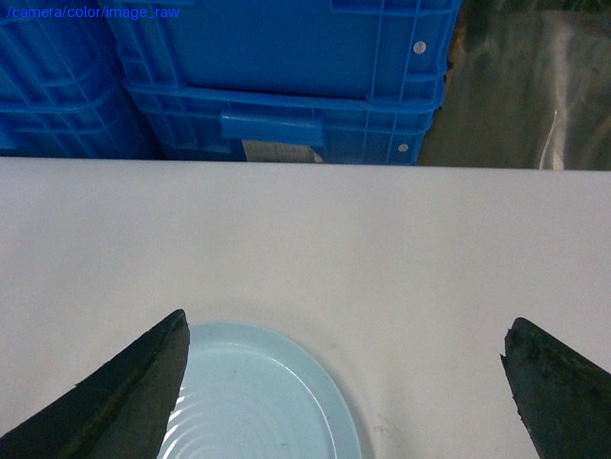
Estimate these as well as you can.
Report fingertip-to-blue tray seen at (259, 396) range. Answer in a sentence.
The straight-line distance between the gripper tips and the blue tray seen at (259, 396) is 18.0 cm.
